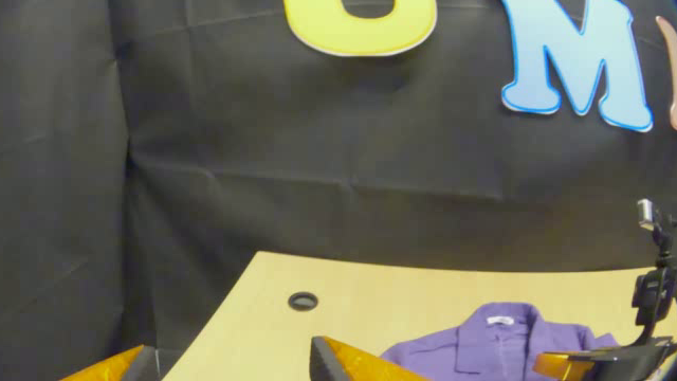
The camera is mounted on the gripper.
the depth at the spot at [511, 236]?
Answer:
Maybe 67.3cm.
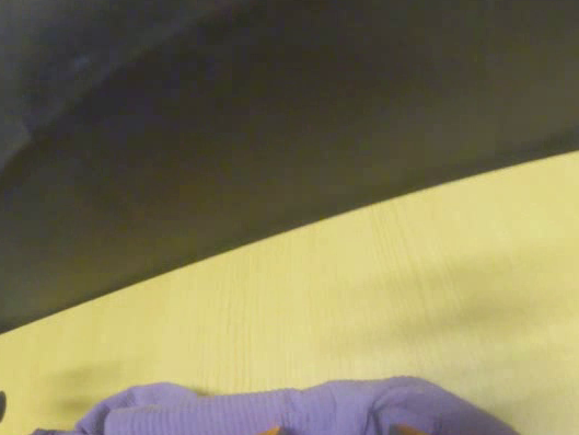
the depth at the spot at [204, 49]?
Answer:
Maybe 19.7cm.
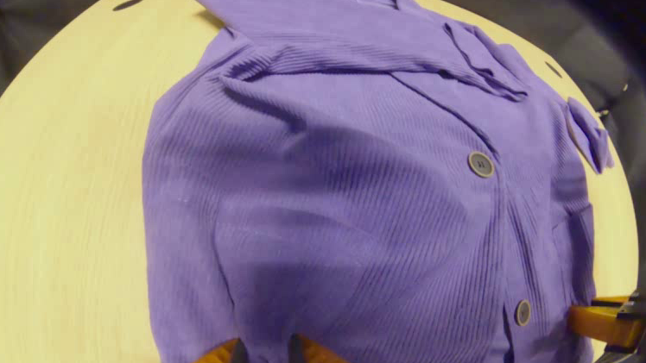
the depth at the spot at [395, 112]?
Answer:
Maybe 19.0cm.
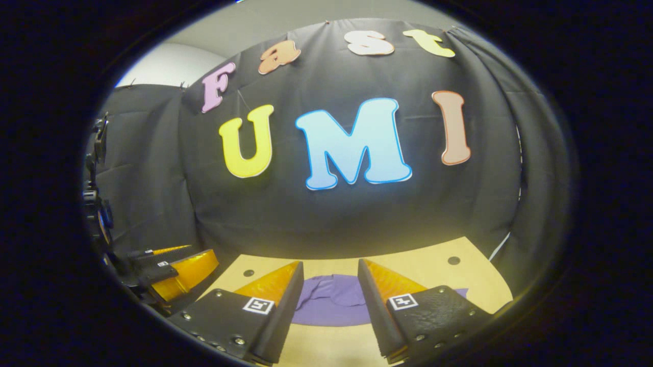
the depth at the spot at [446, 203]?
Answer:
Maybe 52.0cm.
